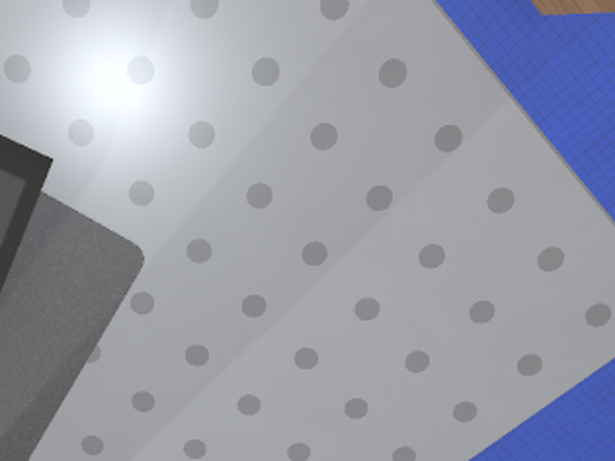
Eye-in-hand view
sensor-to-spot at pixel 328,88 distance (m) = 0.379
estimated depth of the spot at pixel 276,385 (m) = 0.420
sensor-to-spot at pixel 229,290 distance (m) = 0.401
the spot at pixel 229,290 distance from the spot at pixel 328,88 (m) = 0.120
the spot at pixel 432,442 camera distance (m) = 0.443
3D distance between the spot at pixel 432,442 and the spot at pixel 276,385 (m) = 0.102
